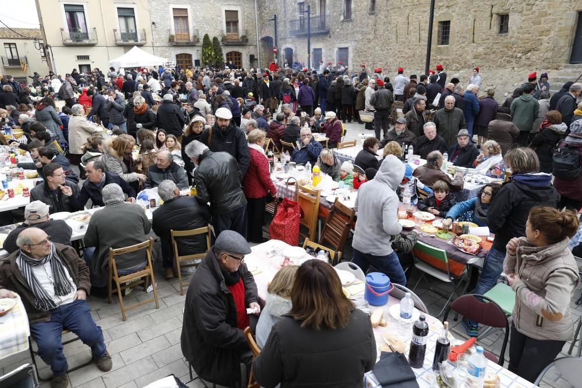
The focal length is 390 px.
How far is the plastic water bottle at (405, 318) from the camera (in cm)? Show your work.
Edge pixels: (408, 292), (404, 338)
Actual size ~ 32.1 cm
Size in the image = sqrt((408 - 404)**2 + (338 - 292)**2) = 46 px
Distance from the camera = focal length * actual size / size in the image = 390 * 32.1 / 46 = 272.2 cm
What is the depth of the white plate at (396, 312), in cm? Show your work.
Edge pixels: (388, 309), (418, 317)
Actual size ~ 22.1 cm
Size in the image = sqrt((418 - 388)**2 + (317 - 309)**2) = 31 px
Distance from the camera = focal length * actual size / size in the image = 390 * 22.1 / 31 = 278.0 cm
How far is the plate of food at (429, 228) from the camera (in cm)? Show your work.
Edge pixels: (419, 227), (437, 229)
Actual size ~ 19.4 cm
Size in the image = sqrt((437 - 419)**2 + (229 - 227)**2) = 18 px
Distance from the camera = focal length * actual size / size in the image = 390 * 19.4 / 18 = 420.3 cm
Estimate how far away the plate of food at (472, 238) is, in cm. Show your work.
Edge pixels: (459, 235), (482, 241)
Actual size ~ 23.8 cm
Size in the image = sqrt((482 - 459)**2 + (241 - 235)**2) = 24 px
Distance from the camera = focal length * actual size / size in the image = 390 * 23.8 / 24 = 386.8 cm
